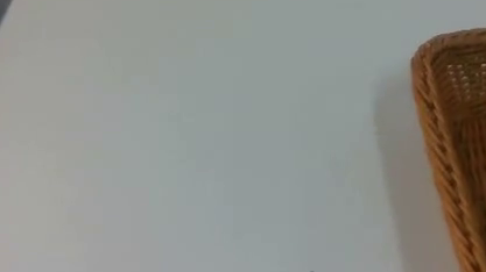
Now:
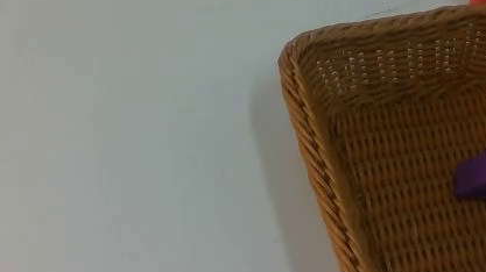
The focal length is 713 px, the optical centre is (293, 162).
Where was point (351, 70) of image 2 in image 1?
[482, 76]
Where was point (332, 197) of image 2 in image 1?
[457, 201]
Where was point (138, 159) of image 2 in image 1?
[264, 147]
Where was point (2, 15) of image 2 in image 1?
[147, 0]
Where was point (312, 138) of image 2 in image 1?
[441, 141]
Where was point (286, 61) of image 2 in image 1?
[419, 62]
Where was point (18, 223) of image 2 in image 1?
[150, 196]
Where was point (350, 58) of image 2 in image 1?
[482, 64]
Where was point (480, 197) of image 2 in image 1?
out of view
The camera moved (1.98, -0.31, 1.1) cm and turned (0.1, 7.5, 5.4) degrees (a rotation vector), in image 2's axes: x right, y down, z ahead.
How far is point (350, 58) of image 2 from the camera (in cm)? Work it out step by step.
Same point in image 1: (482, 64)
Lens distortion: small
With the camera's turn undone = (482, 64) rotated by (-0.1, -7.5, -5.4) degrees = (375, 55)
Disparity in x = 375 - 350 = 25 px
Pixels from centre = 375 - 293 = 82 px
Depth = (focal length · move right - pixels from centre · move ahead) / disparity = (713 · 1.98 - 82 · 1.1) / 25 = (1411.74 - 90.2) / 25 = 1321.54 / 25 = 52.9 cm
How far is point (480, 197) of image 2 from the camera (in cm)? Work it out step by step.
Same point in image 1: out of view, so can't triangulate
Depth by eye ≈ 49.0 cm
